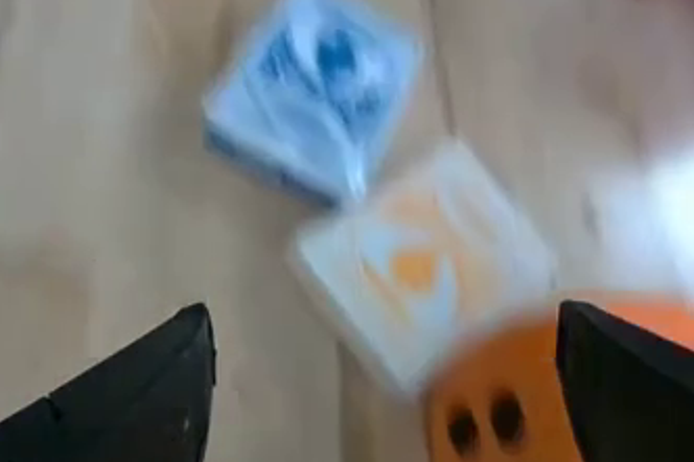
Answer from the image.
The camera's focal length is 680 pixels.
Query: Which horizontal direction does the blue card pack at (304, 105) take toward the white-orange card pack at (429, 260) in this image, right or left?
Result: Right.
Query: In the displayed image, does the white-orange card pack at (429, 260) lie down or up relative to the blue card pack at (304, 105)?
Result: Down.
